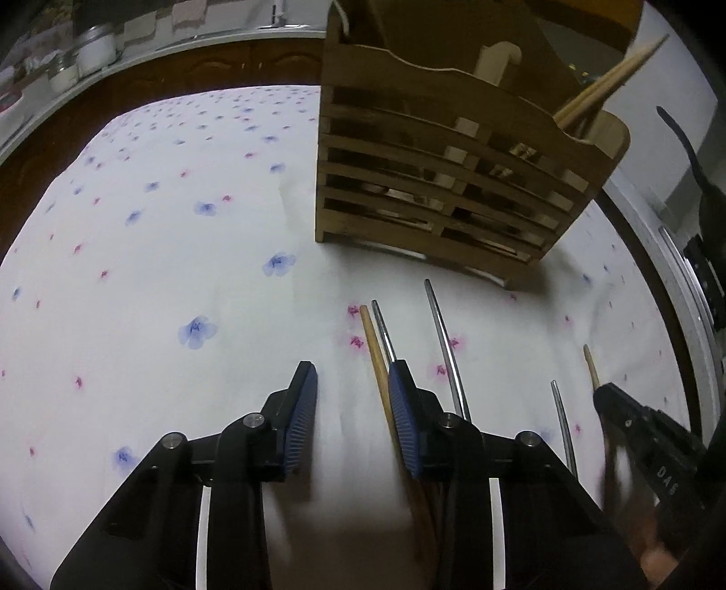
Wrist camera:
Judging by eye, point (x=446, y=218) is 0.137 m from the camera.
Between point (x=496, y=302) and point (x=291, y=446), the one lying at greater depth is point (x=496, y=302).
The segment joining point (x=336, y=515) and point (x=446, y=218) has a length of 0.151 m.
Of point (x=169, y=352) and point (x=176, y=138), the one in front from the camera's view is point (x=169, y=352).
A straight line from point (x=496, y=302) to point (x=176, y=138) would be 0.334 m long.
